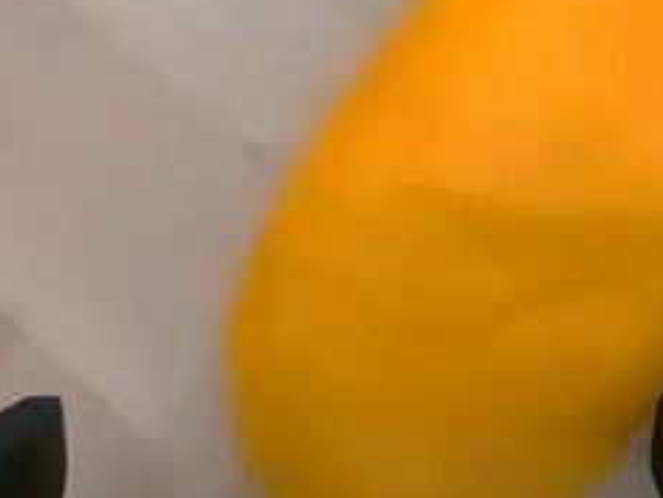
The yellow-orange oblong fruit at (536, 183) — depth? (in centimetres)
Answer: approximately 10.2 cm
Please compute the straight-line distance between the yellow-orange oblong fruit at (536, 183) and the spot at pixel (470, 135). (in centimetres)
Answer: approximately 0.9 cm
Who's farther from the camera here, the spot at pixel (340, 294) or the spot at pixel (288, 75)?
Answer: the spot at pixel (288, 75)
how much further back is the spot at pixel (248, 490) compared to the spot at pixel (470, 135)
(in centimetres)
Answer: approximately 3.9 cm
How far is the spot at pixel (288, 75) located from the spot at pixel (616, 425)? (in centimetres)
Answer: approximately 8.7 cm
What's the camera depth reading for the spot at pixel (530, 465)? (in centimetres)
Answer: approximately 10.5 cm
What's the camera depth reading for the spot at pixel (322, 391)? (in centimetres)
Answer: approximately 10.7 cm
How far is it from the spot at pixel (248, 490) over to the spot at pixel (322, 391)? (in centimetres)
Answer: approximately 4.3 cm
